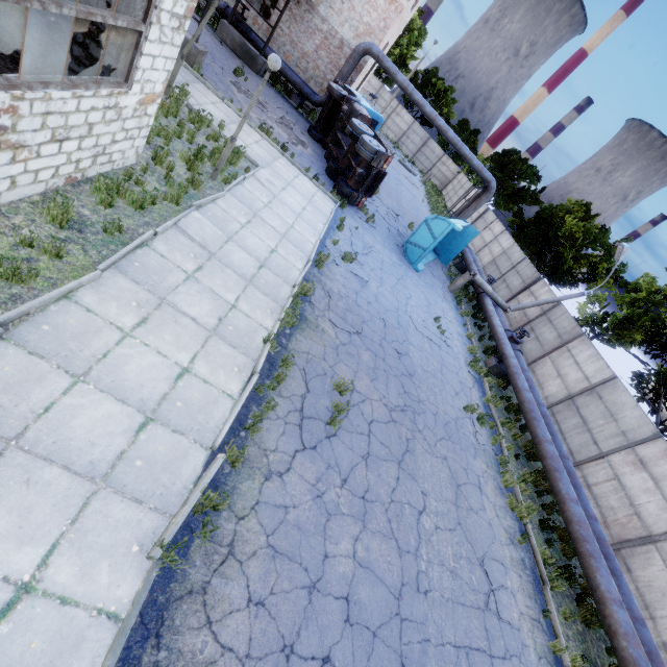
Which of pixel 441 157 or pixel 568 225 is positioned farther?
pixel 441 157

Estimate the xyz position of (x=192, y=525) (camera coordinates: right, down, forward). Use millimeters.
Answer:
(-1805, 2457, 4262)

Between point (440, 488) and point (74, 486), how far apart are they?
23.7 ft

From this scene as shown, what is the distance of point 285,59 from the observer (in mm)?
21531

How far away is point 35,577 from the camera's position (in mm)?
3186

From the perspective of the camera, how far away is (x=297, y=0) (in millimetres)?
19797

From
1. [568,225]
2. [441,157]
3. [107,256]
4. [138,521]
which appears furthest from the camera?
[441,157]

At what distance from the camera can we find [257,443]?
5555mm

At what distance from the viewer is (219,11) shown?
19.0 m

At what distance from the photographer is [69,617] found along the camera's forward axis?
3178 mm

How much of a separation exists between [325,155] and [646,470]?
19531mm

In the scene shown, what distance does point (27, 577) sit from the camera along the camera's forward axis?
315 cm

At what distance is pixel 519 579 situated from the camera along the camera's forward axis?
795 cm

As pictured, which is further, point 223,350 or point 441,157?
point 441,157

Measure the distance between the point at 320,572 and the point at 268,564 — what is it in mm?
899

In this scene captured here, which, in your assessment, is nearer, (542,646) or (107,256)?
(107,256)

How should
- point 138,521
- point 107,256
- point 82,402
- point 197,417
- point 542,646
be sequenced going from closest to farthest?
point 138,521, point 82,402, point 197,417, point 107,256, point 542,646

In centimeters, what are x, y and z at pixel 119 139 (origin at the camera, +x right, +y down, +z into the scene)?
(-423, -384, 658)

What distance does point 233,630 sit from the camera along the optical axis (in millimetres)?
3924

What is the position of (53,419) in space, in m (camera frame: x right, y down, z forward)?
(-3.34, 1.03, 3.98)

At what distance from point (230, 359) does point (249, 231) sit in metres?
4.43

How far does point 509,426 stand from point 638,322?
46.7 feet

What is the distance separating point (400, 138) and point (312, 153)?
109ft
